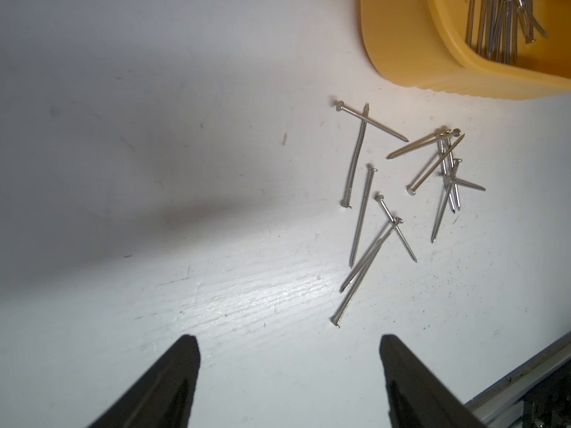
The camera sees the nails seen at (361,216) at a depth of 19 cm.
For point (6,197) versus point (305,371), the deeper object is point (305,371).
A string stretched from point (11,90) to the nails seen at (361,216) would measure 21 cm.
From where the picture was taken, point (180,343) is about 9 cm away.
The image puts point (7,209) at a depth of 12 cm.
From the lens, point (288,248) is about 17 cm away.
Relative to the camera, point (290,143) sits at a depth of 16 cm.
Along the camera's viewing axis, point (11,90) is 11 cm out.
